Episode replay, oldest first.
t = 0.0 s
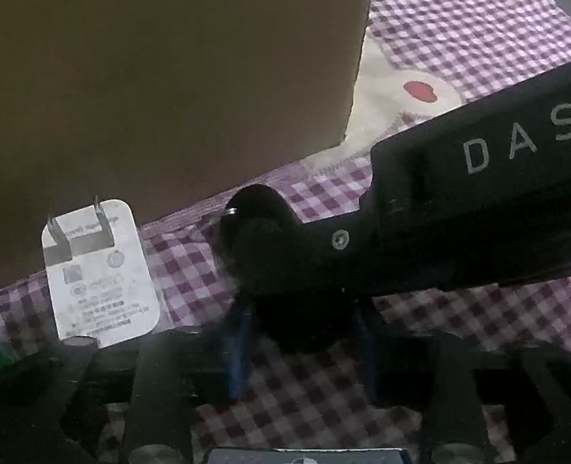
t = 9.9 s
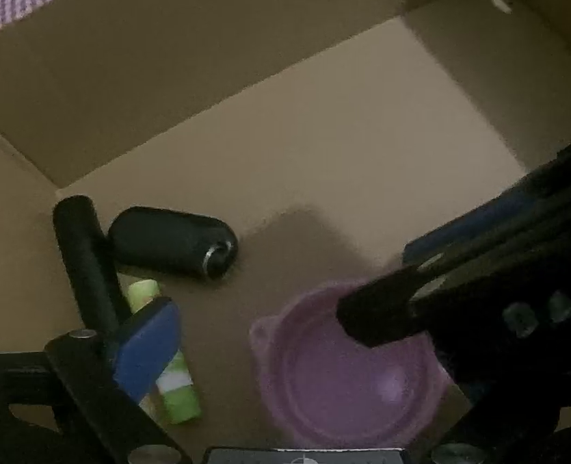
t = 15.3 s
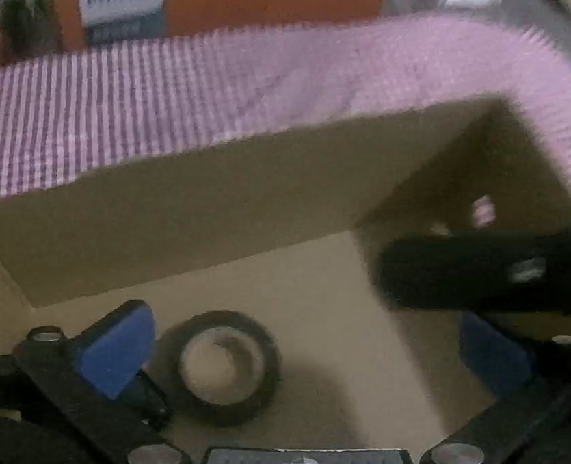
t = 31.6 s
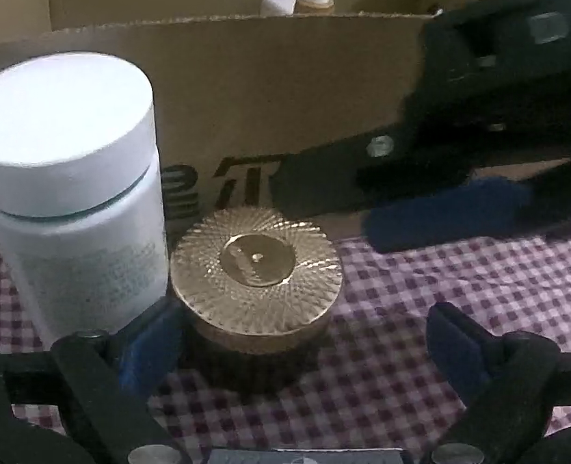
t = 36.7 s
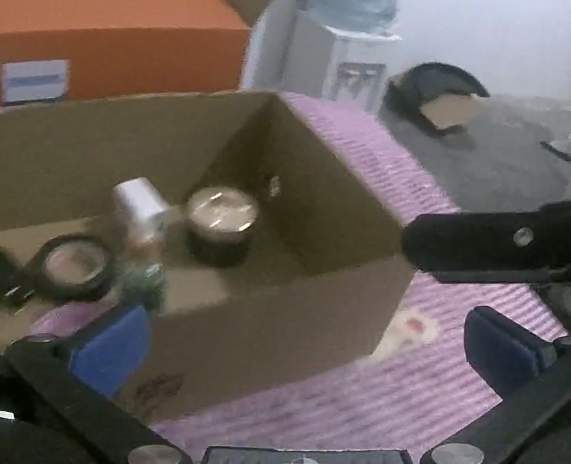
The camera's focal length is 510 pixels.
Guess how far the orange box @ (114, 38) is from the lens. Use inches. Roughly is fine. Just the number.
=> 26
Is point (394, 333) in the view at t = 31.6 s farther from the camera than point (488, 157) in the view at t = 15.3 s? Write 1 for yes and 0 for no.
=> 0
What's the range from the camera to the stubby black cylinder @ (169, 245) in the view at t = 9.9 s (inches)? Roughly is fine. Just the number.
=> 9
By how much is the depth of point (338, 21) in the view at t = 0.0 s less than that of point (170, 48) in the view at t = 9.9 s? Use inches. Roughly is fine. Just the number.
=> 3
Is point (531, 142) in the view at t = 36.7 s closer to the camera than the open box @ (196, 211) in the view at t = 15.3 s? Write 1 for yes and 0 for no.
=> 0
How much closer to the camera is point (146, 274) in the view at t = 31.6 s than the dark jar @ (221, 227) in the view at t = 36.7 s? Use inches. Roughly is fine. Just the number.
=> 10
